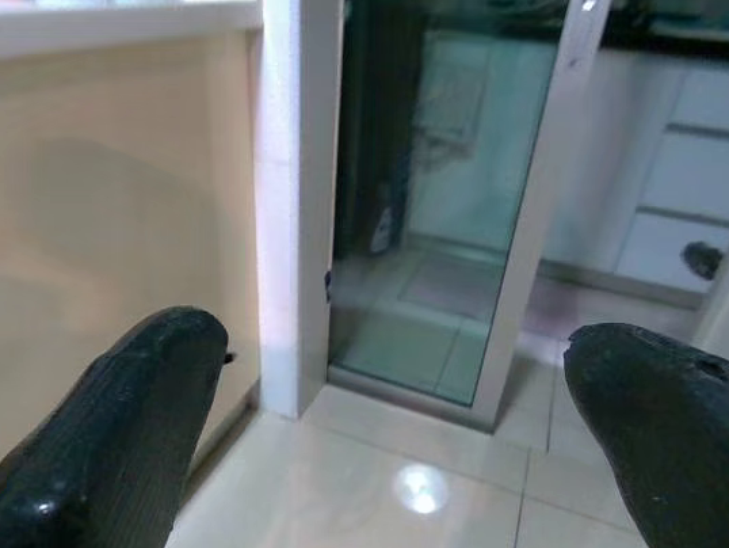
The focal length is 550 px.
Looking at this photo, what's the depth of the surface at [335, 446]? around 1080mm
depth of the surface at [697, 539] around 73mm
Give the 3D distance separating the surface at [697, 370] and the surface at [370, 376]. around 1155mm
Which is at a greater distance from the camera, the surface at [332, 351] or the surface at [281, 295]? the surface at [332, 351]
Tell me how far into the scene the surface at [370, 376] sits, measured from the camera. around 1211mm
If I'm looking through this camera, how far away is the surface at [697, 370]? around 76mm
